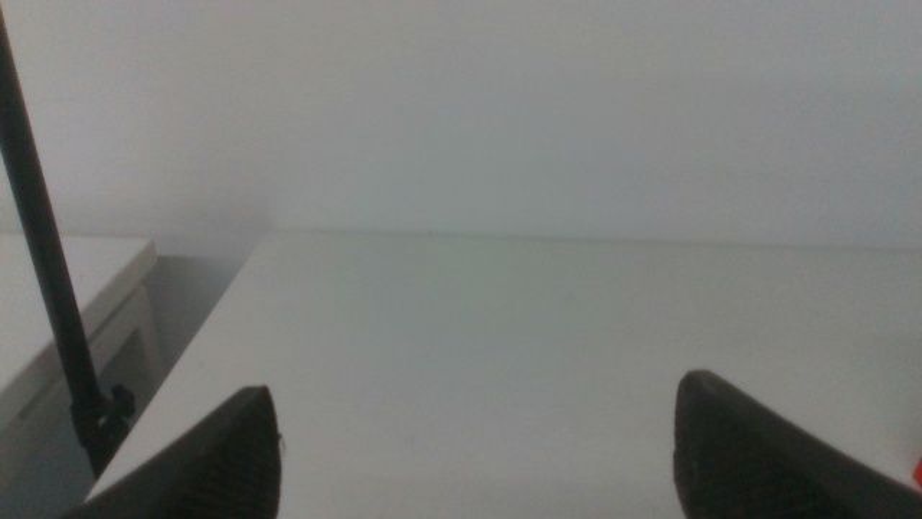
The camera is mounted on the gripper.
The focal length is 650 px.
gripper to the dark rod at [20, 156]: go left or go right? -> left
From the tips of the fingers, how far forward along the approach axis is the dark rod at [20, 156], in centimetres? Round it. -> about 28 centimetres
